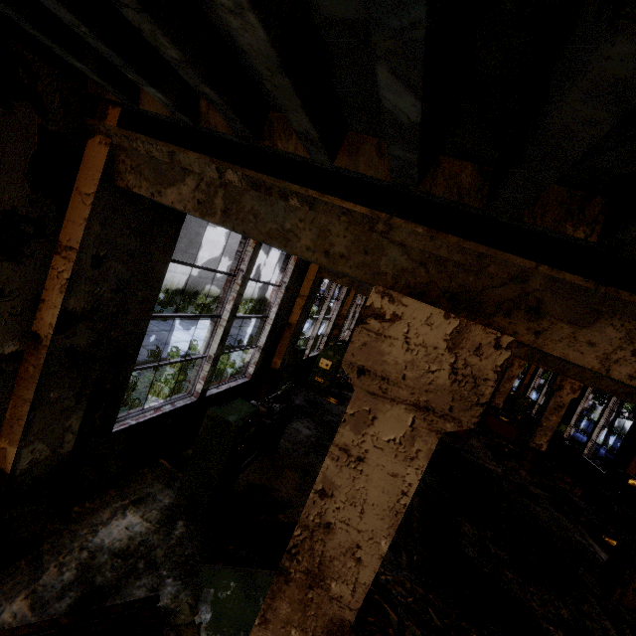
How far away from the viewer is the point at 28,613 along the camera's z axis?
9.64ft

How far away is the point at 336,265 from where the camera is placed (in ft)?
6.97

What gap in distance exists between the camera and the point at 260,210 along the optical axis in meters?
2.21

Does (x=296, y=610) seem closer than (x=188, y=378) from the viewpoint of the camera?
Yes

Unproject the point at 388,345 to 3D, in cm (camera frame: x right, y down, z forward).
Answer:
(42, 16, 190)

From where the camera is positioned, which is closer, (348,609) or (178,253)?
(348,609)

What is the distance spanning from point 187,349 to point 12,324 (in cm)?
865

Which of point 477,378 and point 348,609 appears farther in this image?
point 348,609

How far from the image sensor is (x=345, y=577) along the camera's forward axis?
198 cm

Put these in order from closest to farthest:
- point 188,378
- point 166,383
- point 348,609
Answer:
point 348,609, point 166,383, point 188,378

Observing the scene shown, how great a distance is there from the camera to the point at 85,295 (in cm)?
282

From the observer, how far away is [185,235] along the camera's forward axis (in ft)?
57.9

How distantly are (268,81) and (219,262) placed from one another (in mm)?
21315

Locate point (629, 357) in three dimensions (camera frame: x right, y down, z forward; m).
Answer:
(1.61, 0.20, 1.65)

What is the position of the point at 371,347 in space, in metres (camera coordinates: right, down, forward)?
(0.32, 0.18, 1.93)

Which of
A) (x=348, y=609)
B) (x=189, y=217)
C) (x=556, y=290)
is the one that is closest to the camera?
(x=556, y=290)

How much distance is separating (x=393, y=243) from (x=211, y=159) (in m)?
1.37

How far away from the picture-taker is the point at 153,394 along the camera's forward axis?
7.35 m

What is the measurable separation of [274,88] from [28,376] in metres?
3.10

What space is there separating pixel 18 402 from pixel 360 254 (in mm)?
3217

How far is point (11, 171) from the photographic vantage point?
2219 millimetres

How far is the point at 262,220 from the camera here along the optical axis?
222 centimetres

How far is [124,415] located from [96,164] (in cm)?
338
